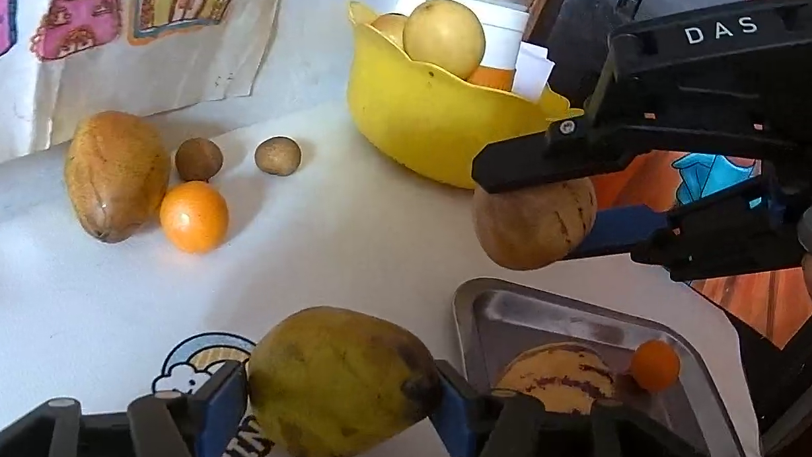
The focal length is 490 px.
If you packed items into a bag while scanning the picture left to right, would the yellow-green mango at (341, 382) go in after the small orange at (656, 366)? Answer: No
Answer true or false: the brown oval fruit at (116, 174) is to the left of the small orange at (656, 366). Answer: True
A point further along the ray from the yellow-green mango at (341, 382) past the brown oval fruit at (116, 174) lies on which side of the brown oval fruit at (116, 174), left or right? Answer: Left
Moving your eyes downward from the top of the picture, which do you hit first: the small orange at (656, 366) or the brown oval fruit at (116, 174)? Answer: The brown oval fruit
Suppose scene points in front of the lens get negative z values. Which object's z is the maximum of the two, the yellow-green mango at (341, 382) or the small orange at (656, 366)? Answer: The yellow-green mango
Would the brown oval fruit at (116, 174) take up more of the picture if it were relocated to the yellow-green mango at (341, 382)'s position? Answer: Yes
